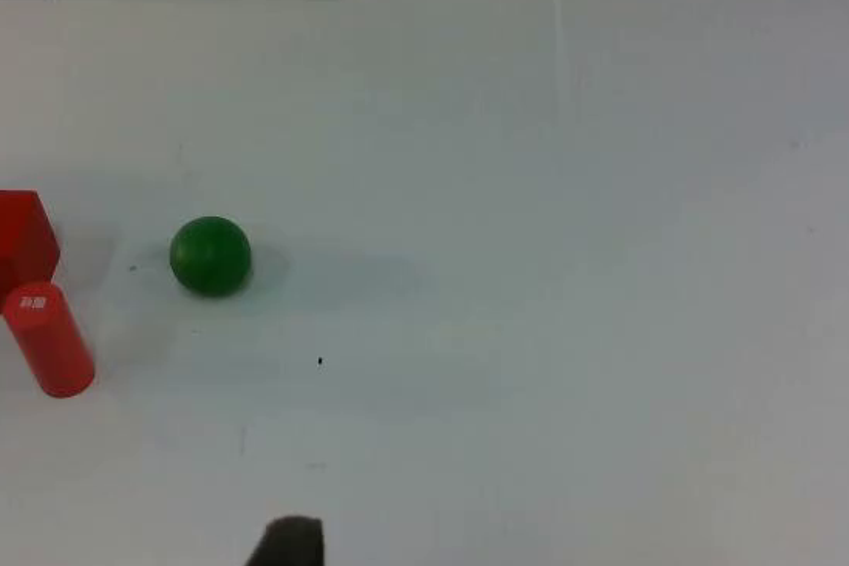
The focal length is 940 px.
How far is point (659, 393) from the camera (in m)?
0.472
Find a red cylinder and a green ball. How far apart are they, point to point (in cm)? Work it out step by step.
Red cylinder: pixel (36, 314), depth ≈ 44.5 cm
Green ball: pixel (207, 249), depth ≈ 50.3 cm
Difference in the image plane ≈ 7.9 cm
Depth difference = 50.3 − 44.5 = 5.8 cm
Total distance = √(difference in the image plane² + depth difference²) = √(7.9² + 5.8²) = 9.8 cm
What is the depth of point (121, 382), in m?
0.491
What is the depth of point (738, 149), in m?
0.591
